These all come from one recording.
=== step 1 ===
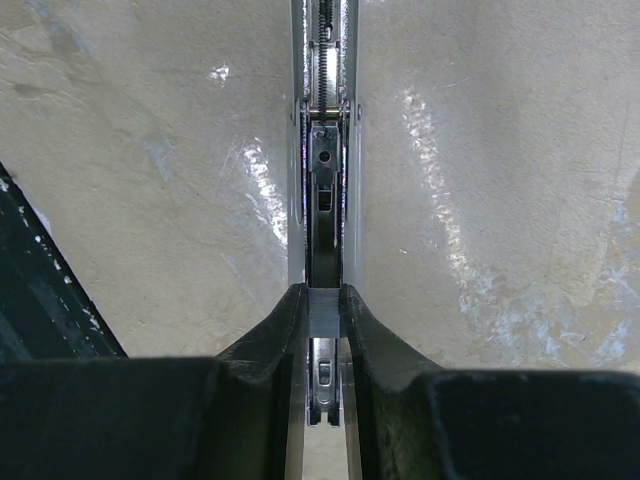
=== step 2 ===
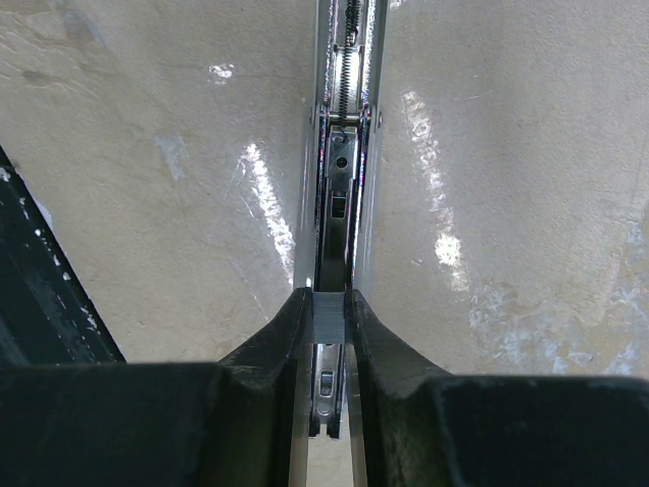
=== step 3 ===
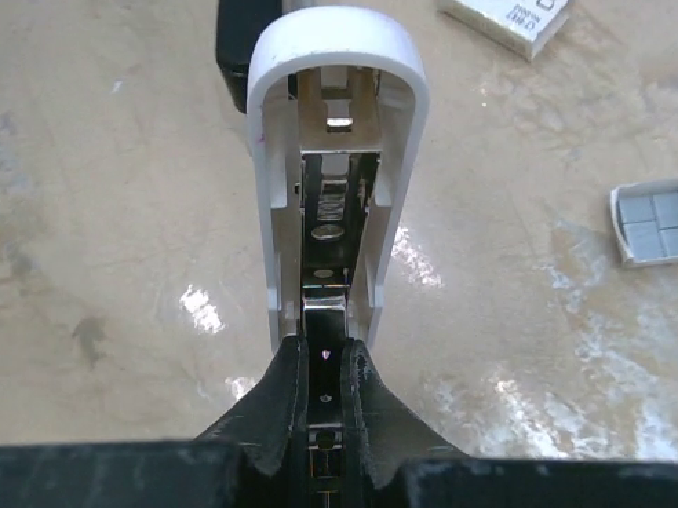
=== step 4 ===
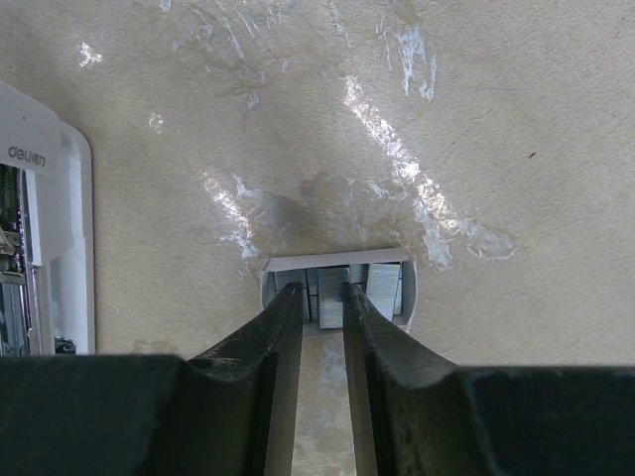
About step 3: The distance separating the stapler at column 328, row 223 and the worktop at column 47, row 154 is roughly 23.4 cm.
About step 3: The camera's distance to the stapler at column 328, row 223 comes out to 10.9 cm.
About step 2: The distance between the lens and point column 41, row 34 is 16.0 cm.
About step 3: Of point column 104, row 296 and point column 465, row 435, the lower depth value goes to point column 465, row 435.
